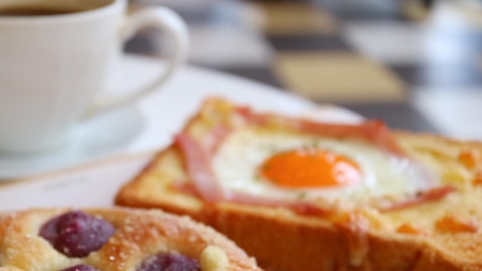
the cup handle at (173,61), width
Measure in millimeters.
32 millimeters, roughly.
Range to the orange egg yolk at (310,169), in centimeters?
It's about 44 centimeters away.
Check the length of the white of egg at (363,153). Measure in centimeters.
Somewhere around 9 centimeters.
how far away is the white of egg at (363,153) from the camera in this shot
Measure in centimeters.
46 centimeters from the camera.
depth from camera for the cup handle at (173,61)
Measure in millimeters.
About 507 millimeters.
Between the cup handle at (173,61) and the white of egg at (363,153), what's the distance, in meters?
Best guess: 0.10 meters.
